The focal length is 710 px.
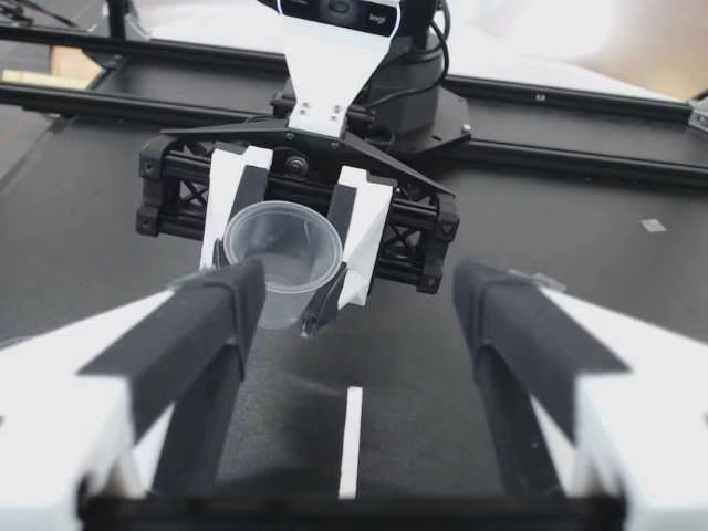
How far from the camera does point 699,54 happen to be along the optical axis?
966mm

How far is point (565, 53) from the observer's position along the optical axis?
998 millimetres

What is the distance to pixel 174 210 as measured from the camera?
13.71 inches

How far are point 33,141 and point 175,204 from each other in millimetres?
389

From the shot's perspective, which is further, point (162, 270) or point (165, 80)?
point (165, 80)

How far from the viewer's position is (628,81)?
1002 mm

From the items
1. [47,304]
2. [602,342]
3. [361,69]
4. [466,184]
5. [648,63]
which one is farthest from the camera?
[648,63]

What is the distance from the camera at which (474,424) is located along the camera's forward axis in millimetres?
435

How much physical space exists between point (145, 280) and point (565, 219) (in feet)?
1.240

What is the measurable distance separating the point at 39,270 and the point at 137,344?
0.478m

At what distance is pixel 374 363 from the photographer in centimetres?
47.0

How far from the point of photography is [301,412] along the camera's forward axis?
0.430 m

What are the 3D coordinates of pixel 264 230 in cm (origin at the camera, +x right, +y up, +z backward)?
(-3.4, 1.8, -27.7)

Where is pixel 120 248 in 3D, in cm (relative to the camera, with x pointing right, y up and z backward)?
(-17.7, 2.1, -54.1)

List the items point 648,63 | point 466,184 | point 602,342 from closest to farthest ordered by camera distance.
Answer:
1. point 602,342
2. point 466,184
3. point 648,63

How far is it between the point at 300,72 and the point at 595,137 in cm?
55.0

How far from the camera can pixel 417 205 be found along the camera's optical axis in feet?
1.102

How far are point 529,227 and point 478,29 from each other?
0.498 m

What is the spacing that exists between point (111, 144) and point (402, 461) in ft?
1.440

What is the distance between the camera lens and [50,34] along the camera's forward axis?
871 millimetres

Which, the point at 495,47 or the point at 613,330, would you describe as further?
the point at 495,47

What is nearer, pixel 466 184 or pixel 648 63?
pixel 466 184

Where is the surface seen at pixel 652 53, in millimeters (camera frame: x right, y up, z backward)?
(418, 308, -975)
